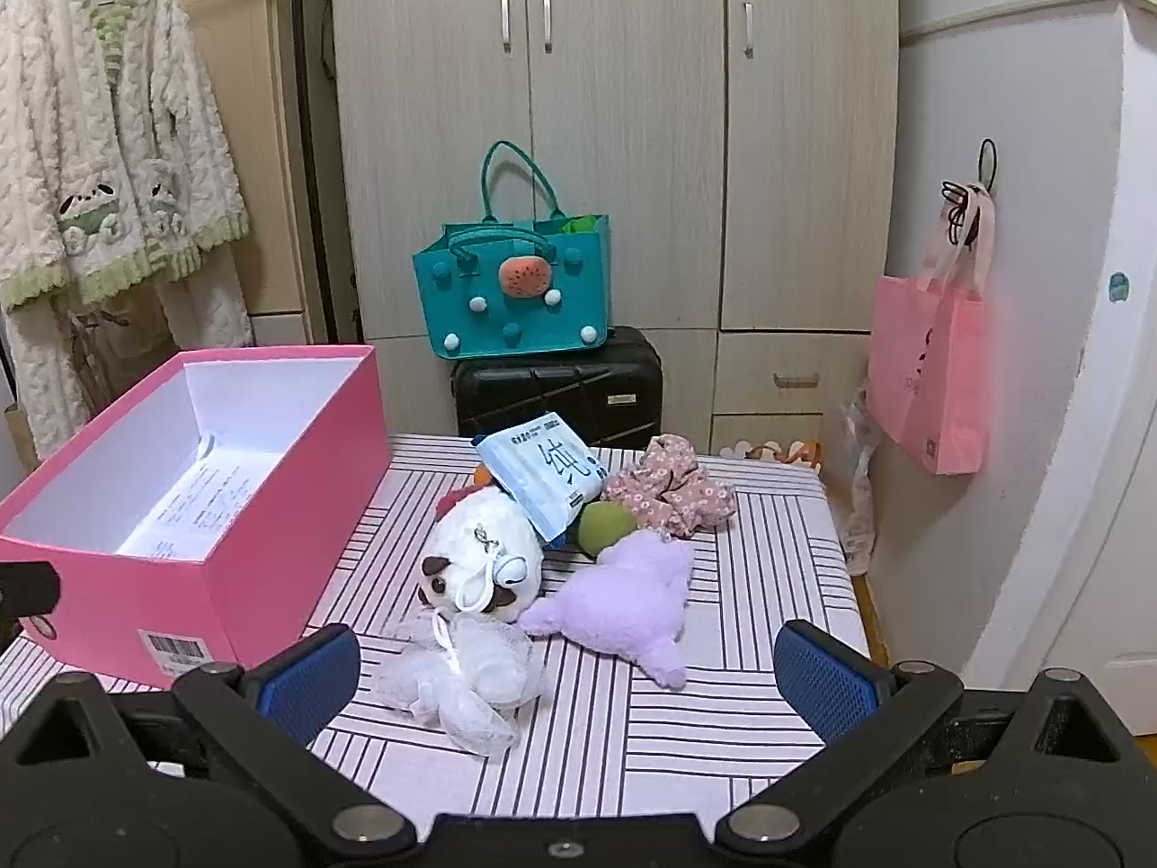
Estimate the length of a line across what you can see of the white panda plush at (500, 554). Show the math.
Real size ≈ 7.1 cm
Endpoints: (425, 544), (542, 560)
Apparent size = √((542 − 425)² + (560 − 544)²) = 118 px
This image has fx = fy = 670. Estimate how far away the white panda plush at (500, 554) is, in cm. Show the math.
Depth = focal length × real size / apparent size = 670 × 7.1 / 118 = 40.3 cm
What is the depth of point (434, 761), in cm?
32.1
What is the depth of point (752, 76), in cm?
100.6
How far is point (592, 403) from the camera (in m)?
1.104
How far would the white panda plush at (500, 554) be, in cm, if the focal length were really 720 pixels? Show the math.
Depth = focal length × real size / apparent size = 720 × 7.1 / 118 = 43.3 cm
